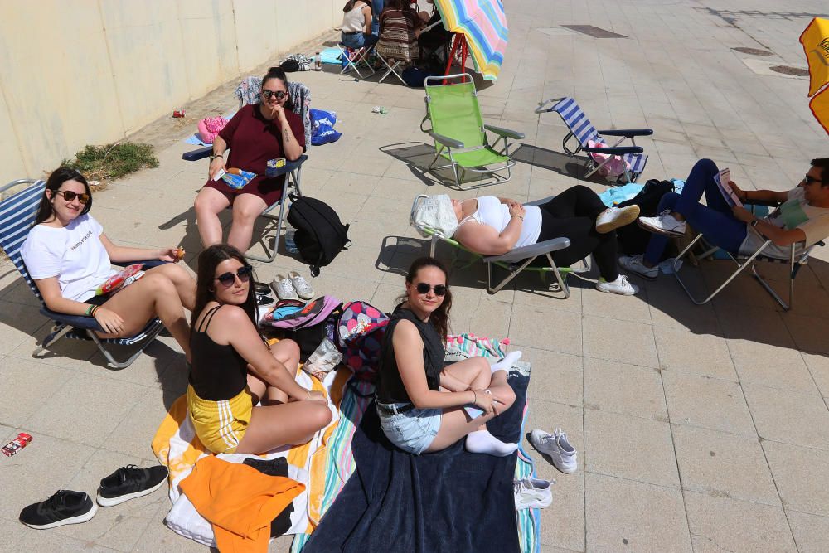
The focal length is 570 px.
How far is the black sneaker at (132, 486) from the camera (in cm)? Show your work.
Edges: (96, 493), (168, 469)
True span parallel to the image plane ≈ 39.3 cm
Span in the image = √((168 − 96)² + (493 − 469)²) = 76 px
Distance from the camera = focal length × true span ÷ span in the image = 570 × 39.3 ÷ 76 = 294.8 cm
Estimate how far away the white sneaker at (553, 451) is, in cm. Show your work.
Edges: (531, 430), (576, 470)
True span parallel to the image plane ≈ 35.1 cm
Span in the image = √((576 − 531)² + (470 − 430)²) = 60 px
Distance from the camera = focal length × true span ÷ span in the image = 570 × 35.1 ÷ 60 = 333.4 cm
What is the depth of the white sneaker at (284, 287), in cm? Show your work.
Edges: (274, 276), (298, 299)
True span parallel to the image plane ≈ 26.9 cm
Span in the image = √((298 − 274)² + (299 − 276)²) = 33 px
Distance from the camera = focal length × true span ÷ span in the image = 570 × 26.9 ÷ 33 = 464.6 cm
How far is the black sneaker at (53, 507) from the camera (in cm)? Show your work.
Edges: (18, 517), (96, 504)
True span parallel to the image plane ≈ 39.2 cm
Span in the image = √((96 − 18)² + (517 − 504)²) = 79 px
Distance from the camera = focal length × true span ÷ span in the image = 570 × 39.2 ÷ 79 = 282.8 cm
